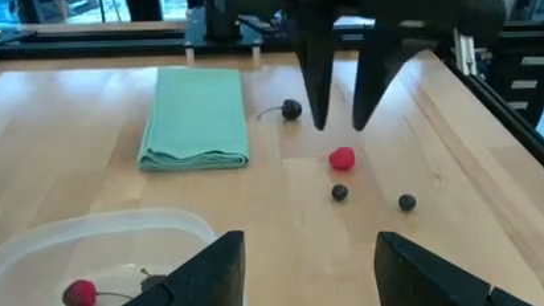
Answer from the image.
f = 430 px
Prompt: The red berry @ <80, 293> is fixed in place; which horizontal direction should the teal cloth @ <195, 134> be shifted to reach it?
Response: Left

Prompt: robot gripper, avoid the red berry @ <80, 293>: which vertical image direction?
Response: Up

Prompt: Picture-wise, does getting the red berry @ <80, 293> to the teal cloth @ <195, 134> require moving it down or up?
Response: Up

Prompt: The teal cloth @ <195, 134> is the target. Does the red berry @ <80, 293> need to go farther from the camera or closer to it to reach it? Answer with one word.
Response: Farther

